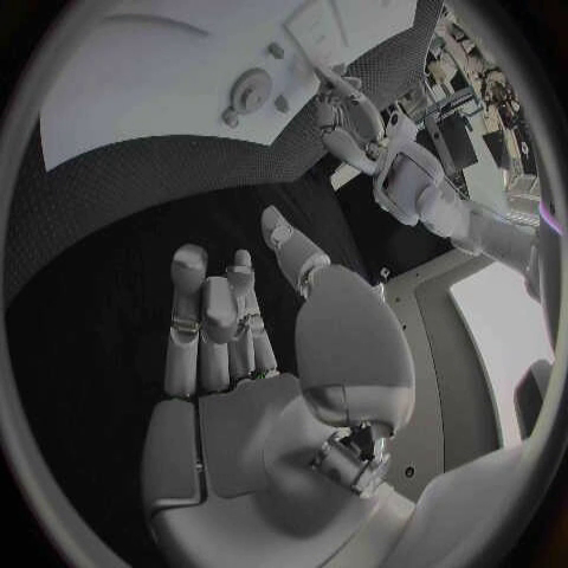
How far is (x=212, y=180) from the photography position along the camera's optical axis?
11.99 inches

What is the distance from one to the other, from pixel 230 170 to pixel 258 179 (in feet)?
0.532

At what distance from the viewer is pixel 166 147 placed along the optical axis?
15.1 cm

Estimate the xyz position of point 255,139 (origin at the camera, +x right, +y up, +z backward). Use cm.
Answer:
(-4.9, 23.2, -26.9)

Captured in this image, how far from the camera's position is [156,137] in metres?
0.128

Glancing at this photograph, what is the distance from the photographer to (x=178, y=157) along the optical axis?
0.183 meters

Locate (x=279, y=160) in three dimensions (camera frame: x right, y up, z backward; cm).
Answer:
(0.1, 29.8, -43.0)

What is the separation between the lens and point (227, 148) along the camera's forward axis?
0.809 ft

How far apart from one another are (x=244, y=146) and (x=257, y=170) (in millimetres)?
139

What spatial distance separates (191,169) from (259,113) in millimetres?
141

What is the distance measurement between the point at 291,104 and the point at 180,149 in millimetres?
208

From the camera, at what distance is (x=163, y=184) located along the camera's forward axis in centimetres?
20.3

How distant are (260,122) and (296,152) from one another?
24.6cm

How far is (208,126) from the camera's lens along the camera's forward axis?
171 mm

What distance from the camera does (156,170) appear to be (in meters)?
0.170

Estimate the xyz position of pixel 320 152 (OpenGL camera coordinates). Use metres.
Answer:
(0.162, 0.420, -0.546)

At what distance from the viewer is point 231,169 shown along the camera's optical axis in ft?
1.049
